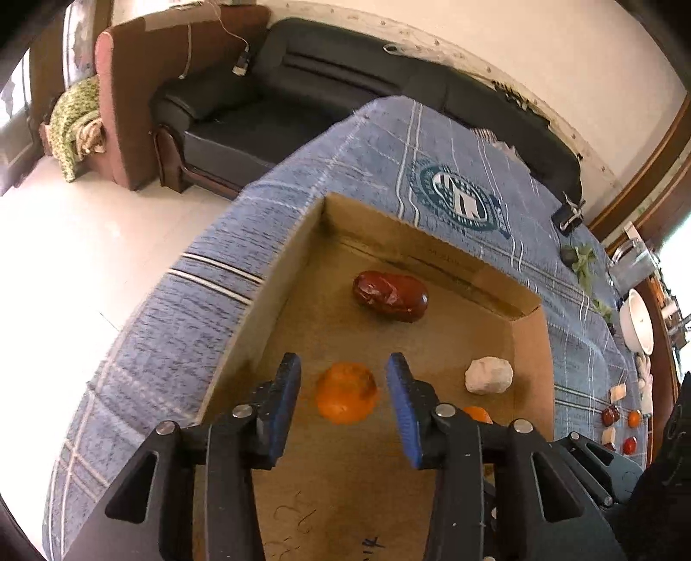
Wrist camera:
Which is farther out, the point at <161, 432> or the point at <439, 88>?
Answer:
the point at <439, 88>
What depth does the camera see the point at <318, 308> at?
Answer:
0.159 m
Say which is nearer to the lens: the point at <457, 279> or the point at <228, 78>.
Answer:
the point at <457, 279>
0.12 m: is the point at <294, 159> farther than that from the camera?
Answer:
yes
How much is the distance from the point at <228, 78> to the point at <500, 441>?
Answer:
1.430 m
